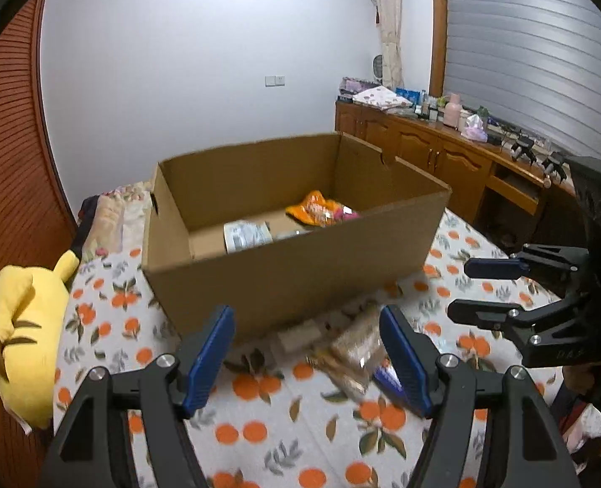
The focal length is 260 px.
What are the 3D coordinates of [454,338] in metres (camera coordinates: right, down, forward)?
(0.171, 0.106, 0.236)

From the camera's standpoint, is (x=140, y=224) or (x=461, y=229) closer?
(x=461, y=229)

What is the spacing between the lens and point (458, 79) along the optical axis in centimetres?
135.0

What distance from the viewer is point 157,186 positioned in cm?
26.0

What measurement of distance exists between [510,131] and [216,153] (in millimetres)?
1731

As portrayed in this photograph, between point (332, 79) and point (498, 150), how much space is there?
61.00 inches

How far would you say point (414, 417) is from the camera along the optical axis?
0.17 m

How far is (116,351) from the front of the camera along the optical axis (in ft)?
0.70

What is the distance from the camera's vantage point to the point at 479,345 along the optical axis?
0.22 meters

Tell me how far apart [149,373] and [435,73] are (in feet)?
7.22

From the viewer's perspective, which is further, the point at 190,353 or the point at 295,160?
the point at 295,160

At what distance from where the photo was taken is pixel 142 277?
0.998 ft

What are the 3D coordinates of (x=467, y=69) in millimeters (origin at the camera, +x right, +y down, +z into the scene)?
(1183, -1248, 1235)

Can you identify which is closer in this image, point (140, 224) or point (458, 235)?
point (458, 235)

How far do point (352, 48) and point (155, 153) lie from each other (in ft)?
6.32

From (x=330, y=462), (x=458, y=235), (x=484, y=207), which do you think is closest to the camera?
(x=330, y=462)

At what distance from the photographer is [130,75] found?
124.7 cm

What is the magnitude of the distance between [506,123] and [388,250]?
173.2cm

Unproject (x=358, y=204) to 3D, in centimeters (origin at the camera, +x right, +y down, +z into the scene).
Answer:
(9.3, -6.4, 40.6)

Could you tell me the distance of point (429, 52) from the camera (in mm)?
1395

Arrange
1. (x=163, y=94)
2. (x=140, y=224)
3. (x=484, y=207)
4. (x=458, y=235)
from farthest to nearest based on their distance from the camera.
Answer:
(x=163, y=94)
(x=484, y=207)
(x=140, y=224)
(x=458, y=235)

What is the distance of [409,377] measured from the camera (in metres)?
0.08

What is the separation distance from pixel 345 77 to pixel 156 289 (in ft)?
7.84
